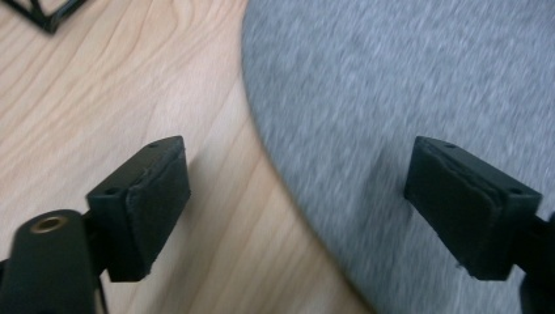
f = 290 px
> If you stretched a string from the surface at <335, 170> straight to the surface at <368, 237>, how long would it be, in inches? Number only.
1.1
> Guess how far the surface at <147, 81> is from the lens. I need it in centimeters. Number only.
11.0
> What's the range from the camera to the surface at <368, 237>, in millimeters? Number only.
104
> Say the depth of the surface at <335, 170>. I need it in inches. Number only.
4.3
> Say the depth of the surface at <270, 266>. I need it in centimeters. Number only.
9.9
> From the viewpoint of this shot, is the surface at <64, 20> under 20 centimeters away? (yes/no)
yes
